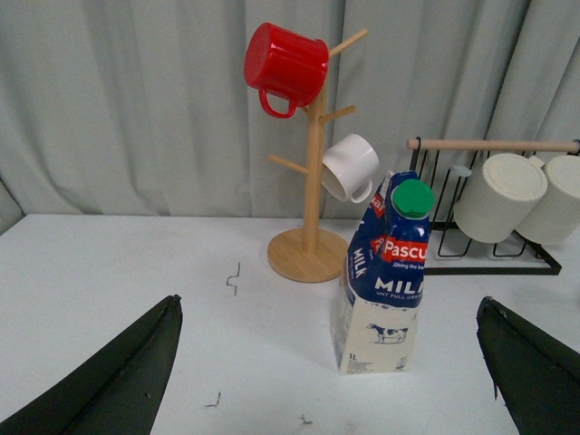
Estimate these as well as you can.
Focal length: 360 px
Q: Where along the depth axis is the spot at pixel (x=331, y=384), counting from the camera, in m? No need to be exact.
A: ~0.37 m
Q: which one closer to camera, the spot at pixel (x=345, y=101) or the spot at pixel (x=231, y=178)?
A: the spot at pixel (x=345, y=101)
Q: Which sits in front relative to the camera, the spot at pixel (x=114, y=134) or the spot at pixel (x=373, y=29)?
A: the spot at pixel (x=373, y=29)
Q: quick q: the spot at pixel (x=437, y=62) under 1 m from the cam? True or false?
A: true
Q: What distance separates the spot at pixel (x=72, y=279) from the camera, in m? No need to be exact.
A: ~0.50 m
